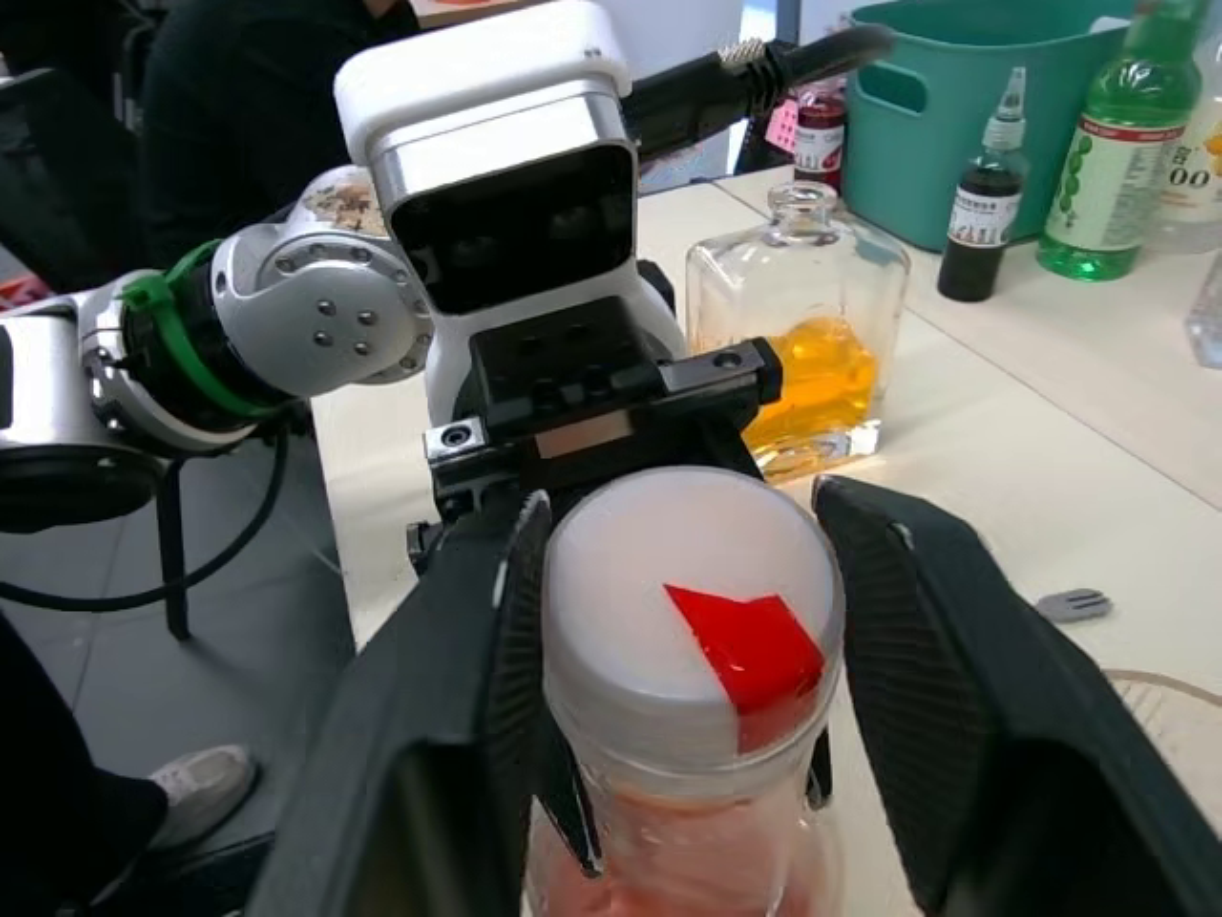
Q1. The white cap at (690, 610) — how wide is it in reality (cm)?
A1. About 3.3 cm

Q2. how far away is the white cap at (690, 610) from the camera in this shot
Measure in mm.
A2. About 86 mm

